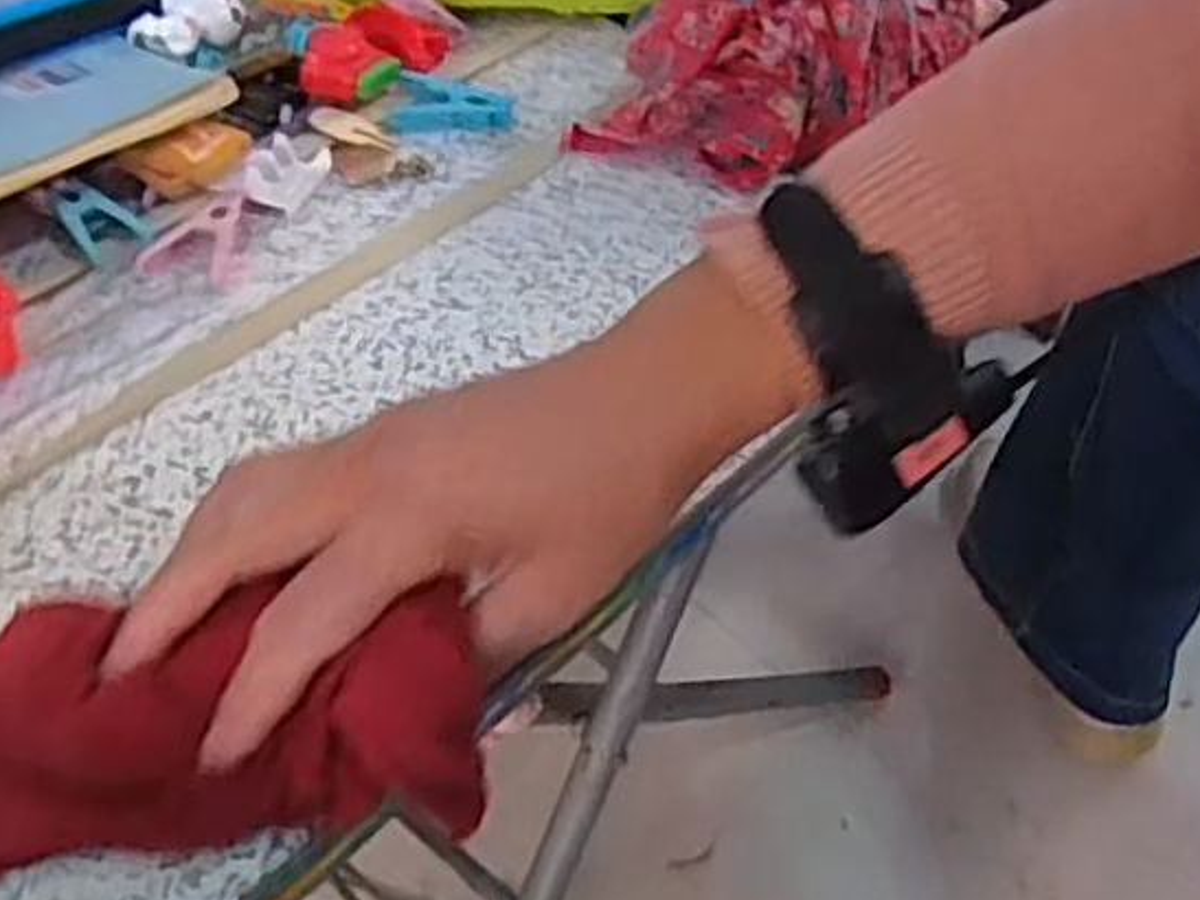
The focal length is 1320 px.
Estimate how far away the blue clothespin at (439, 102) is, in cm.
60.8
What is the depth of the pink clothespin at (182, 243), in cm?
53.1
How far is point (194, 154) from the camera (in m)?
0.534
